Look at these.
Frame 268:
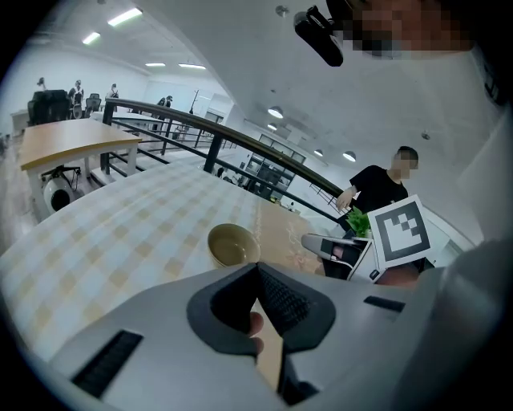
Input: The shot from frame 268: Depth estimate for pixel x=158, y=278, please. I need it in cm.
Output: 16.6 centimetres.
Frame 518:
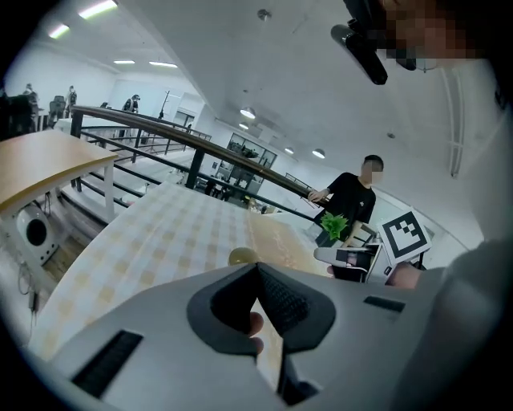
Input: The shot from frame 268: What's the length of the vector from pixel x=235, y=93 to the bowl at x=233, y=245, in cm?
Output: 450.2 centimetres.
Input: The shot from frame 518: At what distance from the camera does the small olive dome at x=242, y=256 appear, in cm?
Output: 34.8 centimetres.
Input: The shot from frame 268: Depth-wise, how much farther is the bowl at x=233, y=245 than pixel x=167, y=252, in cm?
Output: 7.4 centimetres.
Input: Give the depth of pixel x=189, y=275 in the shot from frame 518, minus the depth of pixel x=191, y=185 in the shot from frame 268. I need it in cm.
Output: -24.2 centimetres.
